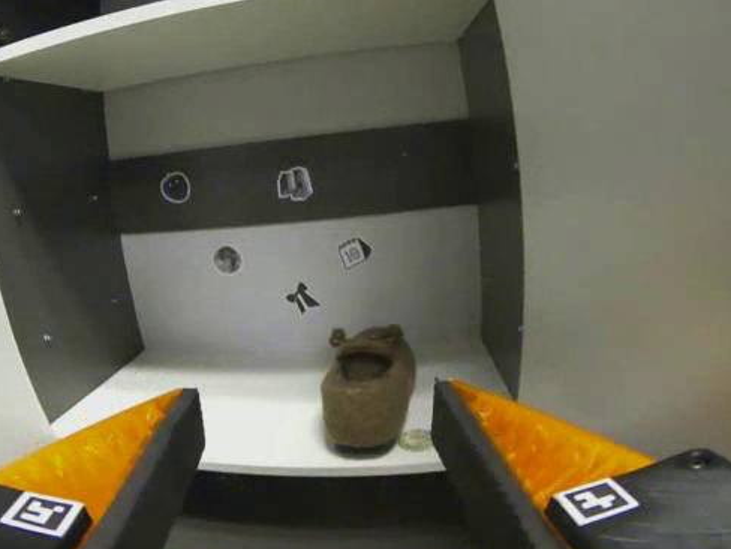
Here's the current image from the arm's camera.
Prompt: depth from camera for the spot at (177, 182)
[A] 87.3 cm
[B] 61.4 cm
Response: [B]

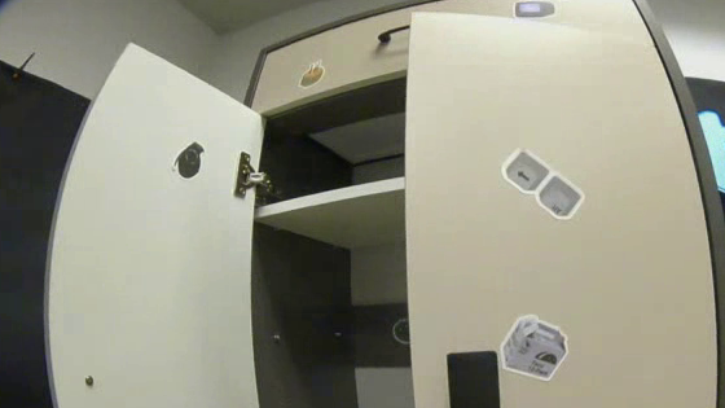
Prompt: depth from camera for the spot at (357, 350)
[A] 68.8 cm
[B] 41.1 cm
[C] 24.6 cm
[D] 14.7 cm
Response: [A]

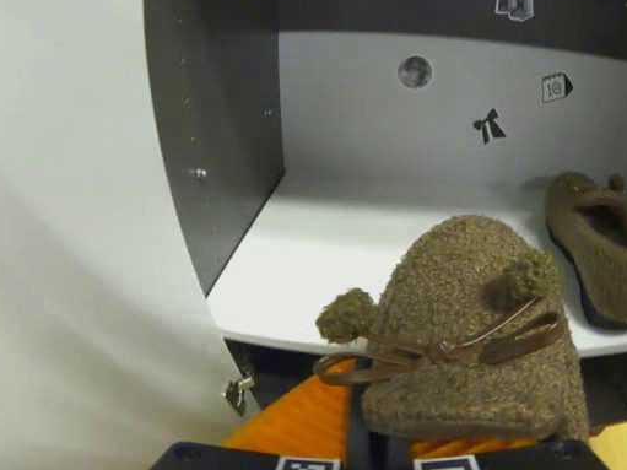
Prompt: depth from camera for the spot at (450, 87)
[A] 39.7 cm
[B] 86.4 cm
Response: [A]

